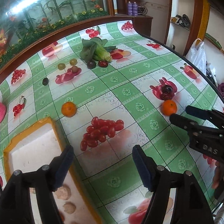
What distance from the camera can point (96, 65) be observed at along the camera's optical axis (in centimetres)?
30.4

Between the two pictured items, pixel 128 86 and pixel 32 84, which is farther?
pixel 32 84

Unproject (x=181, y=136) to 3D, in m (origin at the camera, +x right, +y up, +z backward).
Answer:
(0.152, -0.048, -0.188)

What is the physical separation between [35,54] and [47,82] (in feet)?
0.602

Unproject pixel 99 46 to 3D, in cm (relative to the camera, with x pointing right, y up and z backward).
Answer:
(-3.5, 20.6, -28.4)

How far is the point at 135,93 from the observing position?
24.3cm

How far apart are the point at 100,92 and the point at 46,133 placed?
0.157m

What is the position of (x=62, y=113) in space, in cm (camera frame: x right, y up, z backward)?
(-10.4, -0.2, -20.4)

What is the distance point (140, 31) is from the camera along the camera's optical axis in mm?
1117

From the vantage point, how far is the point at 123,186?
0.148 m

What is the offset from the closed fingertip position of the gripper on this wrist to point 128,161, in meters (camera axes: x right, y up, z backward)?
(0.043, -0.044, -0.044)

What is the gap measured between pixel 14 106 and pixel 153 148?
436 mm

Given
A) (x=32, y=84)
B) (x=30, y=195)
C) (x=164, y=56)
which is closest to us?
(x=30, y=195)

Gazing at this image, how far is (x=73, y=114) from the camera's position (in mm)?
211

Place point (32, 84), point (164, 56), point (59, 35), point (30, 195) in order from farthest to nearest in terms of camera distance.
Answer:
point (59, 35) > point (164, 56) > point (32, 84) > point (30, 195)

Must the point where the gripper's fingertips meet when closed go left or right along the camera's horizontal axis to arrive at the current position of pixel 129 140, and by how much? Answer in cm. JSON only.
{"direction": "right", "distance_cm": 4.5}

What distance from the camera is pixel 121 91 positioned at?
246mm

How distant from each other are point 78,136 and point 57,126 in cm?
4.7

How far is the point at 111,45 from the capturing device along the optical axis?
37.6 centimetres

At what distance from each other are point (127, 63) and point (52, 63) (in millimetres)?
283

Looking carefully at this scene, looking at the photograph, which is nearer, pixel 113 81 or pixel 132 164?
pixel 132 164

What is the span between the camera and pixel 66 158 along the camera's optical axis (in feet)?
0.293

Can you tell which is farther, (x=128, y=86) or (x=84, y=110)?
(x=128, y=86)

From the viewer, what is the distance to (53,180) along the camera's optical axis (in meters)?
0.060

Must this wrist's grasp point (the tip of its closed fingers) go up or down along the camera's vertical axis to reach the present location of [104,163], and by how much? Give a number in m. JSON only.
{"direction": "down", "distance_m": 0.048}

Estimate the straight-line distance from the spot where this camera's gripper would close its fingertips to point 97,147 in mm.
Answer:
63

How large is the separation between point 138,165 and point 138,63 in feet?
0.981
